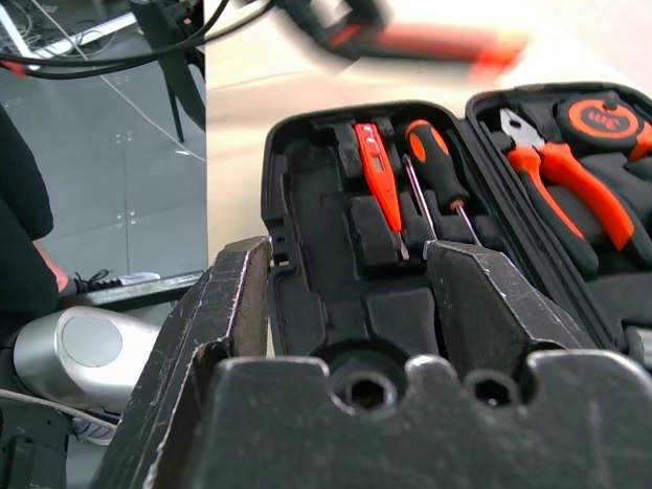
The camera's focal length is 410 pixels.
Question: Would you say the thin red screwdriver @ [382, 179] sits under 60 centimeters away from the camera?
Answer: yes

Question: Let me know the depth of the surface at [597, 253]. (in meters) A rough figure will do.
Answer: ~0.24 meters

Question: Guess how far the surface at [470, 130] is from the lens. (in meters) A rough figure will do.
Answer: ~0.30 meters

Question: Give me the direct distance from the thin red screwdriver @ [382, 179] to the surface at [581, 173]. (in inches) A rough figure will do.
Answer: ~5 inches

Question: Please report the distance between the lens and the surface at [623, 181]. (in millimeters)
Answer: ~257 millimeters

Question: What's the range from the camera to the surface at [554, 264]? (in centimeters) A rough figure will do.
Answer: ~22 centimeters

